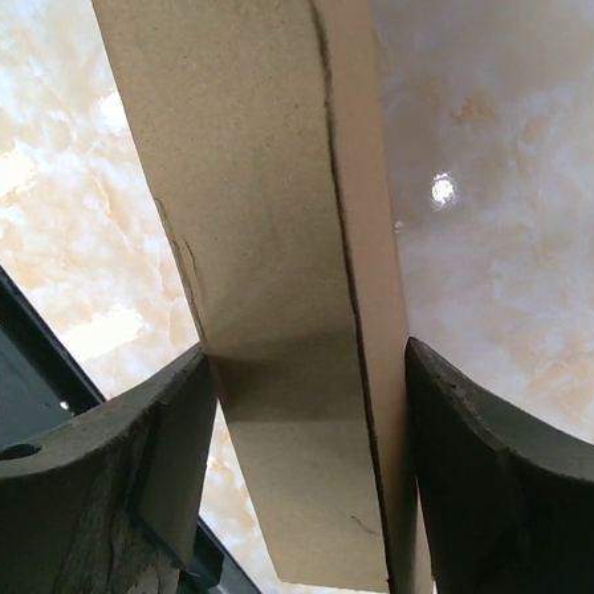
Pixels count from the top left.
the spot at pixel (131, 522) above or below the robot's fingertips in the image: below
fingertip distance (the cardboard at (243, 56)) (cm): 8.4
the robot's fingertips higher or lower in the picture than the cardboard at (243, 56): lower
